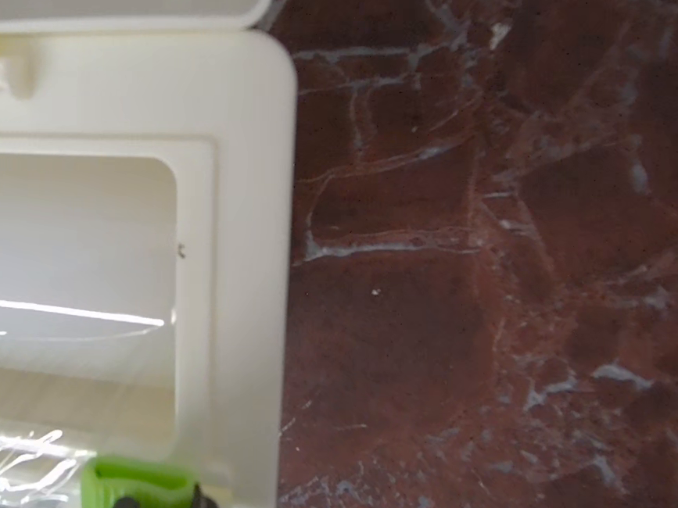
Query: Using depth, how far is pixel (155,53) from pixel (506,159) in millimetres?
Result: ~116mm
Query: Using depth, how far is pixel (401,352) from pixel (349,398) in millimetres?
Result: ~22mm
Query: Using depth, how far is pixel (184,48) from pixel (667,58) in millimetres?
Result: ~137mm
Query: Give me the depth of pixel (184,48). Use millimetres.
Result: ~87mm
Query: Along the viewing direction, how far away is pixel (155,53) in millimetres?
Result: ~86mm
Query: How far off is pixel (563,418) from whoever took this picture in millimetres?
Result: ~194mm
Query: what depth is pixel (506,159) at
Use millimetres.
Result: ~173mm
